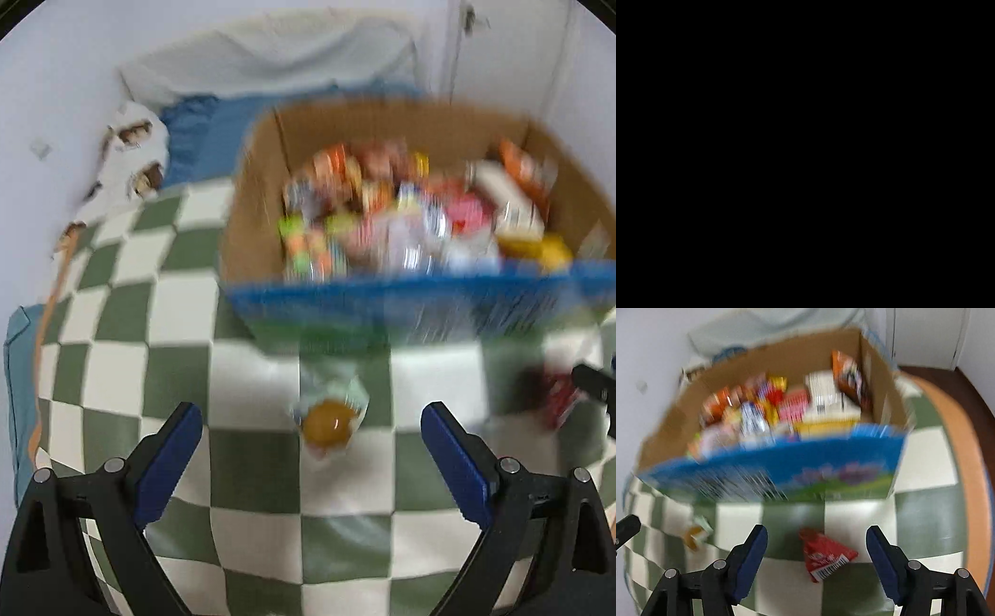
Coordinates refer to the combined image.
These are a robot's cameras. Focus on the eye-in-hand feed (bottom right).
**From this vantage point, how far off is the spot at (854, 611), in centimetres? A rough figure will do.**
14cm

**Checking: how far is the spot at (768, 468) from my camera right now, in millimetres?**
146mm

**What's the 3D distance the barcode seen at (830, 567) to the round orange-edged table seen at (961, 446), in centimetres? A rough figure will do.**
22cm

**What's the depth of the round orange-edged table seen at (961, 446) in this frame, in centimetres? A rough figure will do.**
17cm

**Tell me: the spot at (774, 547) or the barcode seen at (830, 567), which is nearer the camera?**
The barcode seen at (830, 567)

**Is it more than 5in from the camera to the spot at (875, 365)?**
Yes

